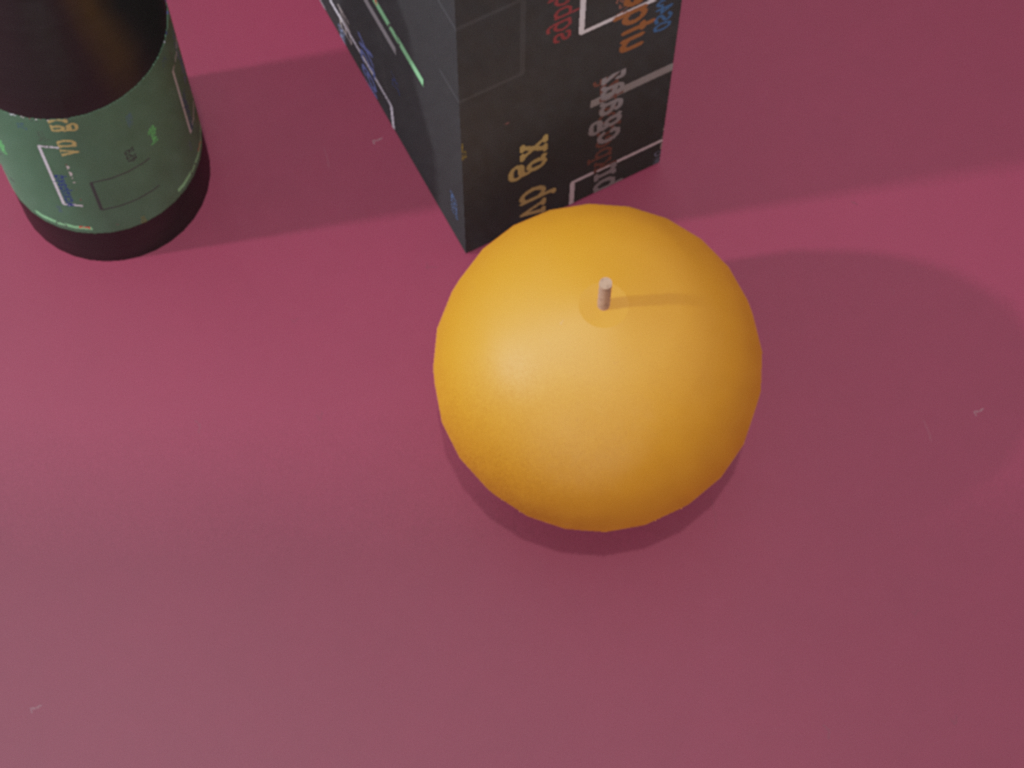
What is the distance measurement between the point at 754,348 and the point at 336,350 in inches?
4.05

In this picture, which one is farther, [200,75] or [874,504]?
[200,75]

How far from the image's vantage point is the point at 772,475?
464mm

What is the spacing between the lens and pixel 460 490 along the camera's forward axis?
0.46 m

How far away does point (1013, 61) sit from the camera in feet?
1.66

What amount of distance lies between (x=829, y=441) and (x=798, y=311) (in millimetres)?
33

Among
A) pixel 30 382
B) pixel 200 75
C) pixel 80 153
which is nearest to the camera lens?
pixel 80 153

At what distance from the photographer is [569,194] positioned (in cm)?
48.4

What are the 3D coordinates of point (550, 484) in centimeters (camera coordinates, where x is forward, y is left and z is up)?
(41.6, -0.8, -2.0)

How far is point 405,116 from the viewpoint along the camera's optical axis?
0.48 meters

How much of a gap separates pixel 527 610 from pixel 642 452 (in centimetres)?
6.0

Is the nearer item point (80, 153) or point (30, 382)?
point (80, 153)

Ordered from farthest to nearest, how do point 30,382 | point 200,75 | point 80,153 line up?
point 200,75, point 30,382, point 80,153

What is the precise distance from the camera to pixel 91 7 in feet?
1.33

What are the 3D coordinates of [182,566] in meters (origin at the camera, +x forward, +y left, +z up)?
(0.456, 0.073, -0.040)

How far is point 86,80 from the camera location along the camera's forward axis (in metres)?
0.41

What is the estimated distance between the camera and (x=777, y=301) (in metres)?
0.48

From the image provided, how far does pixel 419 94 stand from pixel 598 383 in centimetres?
8.6

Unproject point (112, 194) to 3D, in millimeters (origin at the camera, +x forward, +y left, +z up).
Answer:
(455, 88, 42)

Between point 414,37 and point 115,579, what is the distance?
0.14 m

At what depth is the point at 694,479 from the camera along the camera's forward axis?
42.2cm

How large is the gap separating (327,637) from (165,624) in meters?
0.04
